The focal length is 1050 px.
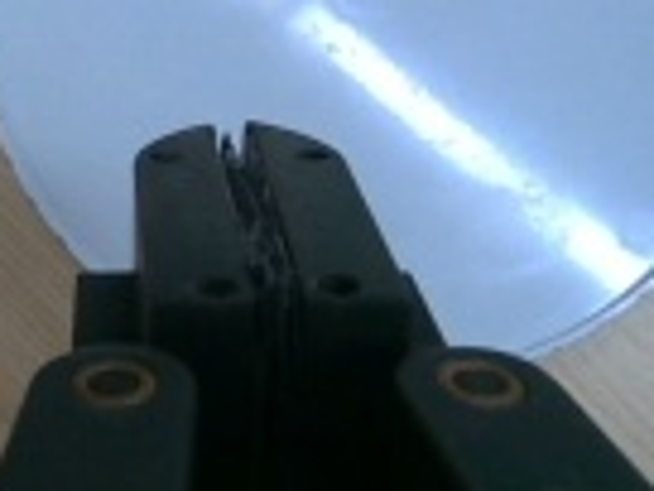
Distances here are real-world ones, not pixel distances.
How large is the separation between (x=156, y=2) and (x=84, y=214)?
0.047 meters

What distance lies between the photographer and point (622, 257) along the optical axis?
0.738 ft

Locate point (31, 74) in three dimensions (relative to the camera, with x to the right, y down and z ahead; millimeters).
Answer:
(-62, -36, 211)

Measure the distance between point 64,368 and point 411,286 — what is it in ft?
0.107

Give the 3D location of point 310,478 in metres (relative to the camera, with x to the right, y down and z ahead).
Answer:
(-0.002, 0.018, 0.084)

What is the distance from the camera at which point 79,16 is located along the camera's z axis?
0.212m

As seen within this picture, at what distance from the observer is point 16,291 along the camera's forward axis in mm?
227

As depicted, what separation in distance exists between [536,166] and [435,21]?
0.036 meters

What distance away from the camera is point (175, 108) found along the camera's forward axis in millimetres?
215

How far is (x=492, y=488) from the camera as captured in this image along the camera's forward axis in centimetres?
6.5

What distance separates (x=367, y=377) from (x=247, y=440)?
11 mm

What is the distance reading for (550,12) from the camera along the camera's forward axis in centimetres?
22.4

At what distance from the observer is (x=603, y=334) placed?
239 mm

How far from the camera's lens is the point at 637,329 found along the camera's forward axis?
0.786ft

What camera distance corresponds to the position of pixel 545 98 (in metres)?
0.224

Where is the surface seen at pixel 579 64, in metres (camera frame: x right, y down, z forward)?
(0.051, -0.038, 0.225)

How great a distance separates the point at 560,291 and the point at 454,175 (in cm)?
3.1

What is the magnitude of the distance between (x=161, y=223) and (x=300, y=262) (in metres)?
0.014
